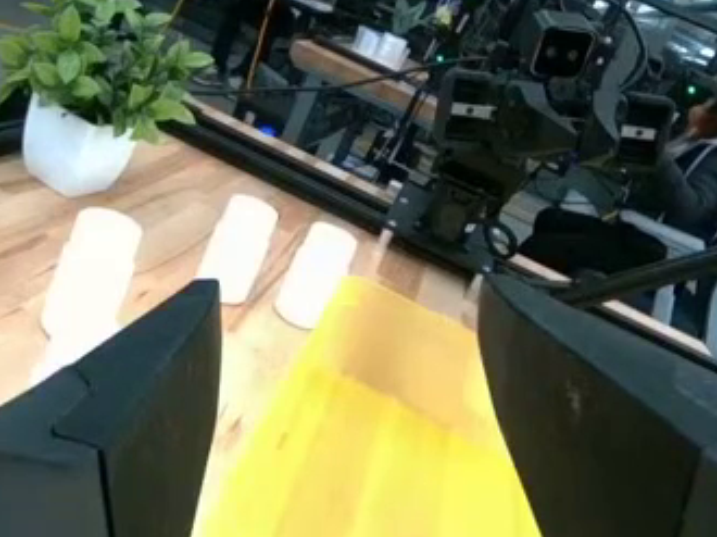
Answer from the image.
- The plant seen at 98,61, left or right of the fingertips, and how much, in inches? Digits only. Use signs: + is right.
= -6.0
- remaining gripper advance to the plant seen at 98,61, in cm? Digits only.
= 41.2
